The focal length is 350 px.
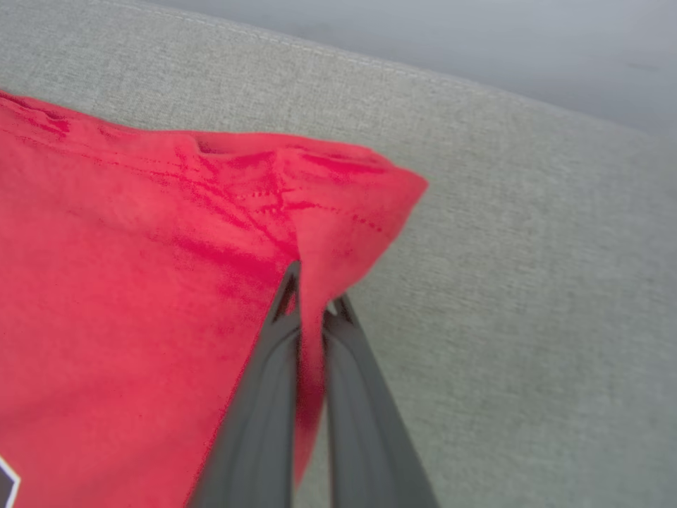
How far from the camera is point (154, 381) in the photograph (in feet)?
0.526

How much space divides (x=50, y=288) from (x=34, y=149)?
0.257 ft

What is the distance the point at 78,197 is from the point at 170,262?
0.063m

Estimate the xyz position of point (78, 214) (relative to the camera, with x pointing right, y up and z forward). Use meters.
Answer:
(-0.140, 0.022, 0.172)

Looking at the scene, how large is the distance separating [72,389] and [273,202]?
0.441ft

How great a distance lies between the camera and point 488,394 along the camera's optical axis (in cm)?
16.2

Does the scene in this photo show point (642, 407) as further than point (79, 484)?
Yes

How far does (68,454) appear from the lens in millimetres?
147

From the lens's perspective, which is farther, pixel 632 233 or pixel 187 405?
pixel 632 233

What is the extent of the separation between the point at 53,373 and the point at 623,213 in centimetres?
30.1

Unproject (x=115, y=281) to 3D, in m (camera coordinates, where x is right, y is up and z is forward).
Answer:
(-0.117, -0.014, 0.170)

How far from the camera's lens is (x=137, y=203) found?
0.175 m

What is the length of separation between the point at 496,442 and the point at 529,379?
1.27 inches

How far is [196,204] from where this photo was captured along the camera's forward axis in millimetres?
175

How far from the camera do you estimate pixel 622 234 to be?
0.185m

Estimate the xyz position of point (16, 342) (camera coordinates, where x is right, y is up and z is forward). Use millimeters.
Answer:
(-162, -45, 155)

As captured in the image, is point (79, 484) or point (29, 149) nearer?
point (79, 484)

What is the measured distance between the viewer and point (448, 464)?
0.512ft

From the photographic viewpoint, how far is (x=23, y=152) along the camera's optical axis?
171 mm

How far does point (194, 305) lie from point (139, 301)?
0.029 metres

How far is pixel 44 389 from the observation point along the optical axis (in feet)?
0.500
